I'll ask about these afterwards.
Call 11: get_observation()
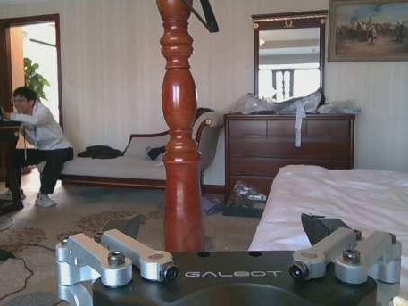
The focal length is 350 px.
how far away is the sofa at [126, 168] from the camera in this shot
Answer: That's 3.4 m.
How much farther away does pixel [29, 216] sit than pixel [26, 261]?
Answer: I'd say 0.9 m.
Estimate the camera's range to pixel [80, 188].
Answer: Estimated at 4.2 m.
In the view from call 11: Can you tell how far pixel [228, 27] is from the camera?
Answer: Roughly 3.7 m from the viewpoint.
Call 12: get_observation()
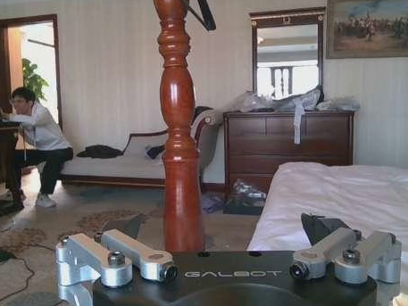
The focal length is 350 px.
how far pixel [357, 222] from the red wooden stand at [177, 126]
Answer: My estimate is 0.5 m.
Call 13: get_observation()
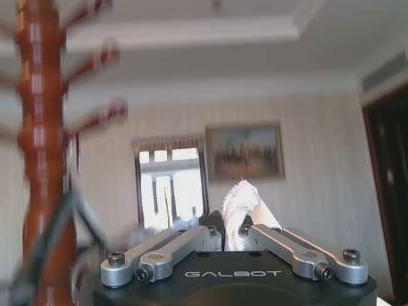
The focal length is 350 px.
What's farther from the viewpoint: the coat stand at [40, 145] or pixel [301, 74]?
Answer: Pixel [301, 74], it's more distant.
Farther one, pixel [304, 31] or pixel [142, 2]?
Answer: Probably pixel [304, 31].
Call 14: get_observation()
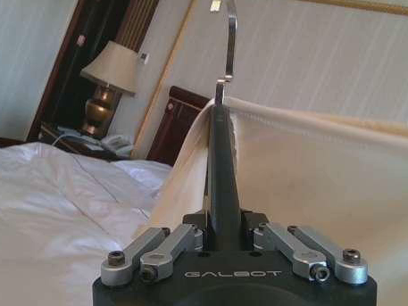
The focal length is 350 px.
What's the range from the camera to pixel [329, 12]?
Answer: Depth: 2.0 m.
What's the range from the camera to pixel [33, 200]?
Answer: Close to 1.2 m.
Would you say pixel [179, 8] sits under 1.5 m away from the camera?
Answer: no
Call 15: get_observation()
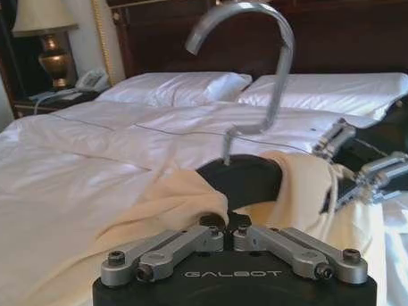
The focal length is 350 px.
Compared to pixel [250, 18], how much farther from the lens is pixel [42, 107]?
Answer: Pixel [42, 107] is 0.4 m farther back.
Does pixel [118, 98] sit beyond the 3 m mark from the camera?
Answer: no
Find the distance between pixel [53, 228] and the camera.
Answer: Pixel [53, 228] sits about 0.8 m away.
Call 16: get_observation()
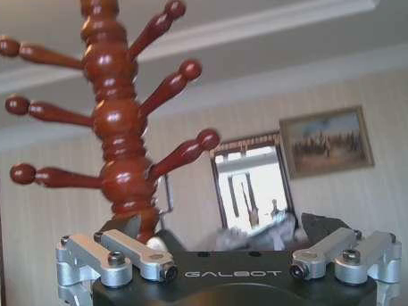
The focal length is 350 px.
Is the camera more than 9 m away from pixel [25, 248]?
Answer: no
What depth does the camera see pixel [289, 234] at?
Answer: 3.0 m, roughly.
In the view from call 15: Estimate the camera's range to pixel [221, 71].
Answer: Estimated at 2.0 m.
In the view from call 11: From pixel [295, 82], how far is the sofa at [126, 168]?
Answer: Looks like 1.9 m.
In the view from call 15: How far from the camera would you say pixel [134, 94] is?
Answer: Roughly 1.9 m from the viewpoint.
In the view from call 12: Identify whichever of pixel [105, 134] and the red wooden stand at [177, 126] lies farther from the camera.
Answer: Pixel [105, 134].
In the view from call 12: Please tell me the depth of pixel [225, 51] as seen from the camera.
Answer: 3.8 m or so.
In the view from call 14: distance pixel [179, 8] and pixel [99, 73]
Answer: roughly 0.8 m
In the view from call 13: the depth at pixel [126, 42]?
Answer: Its depth is about 2.8 m.
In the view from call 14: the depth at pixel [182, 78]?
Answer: It's about 2.6 m away.
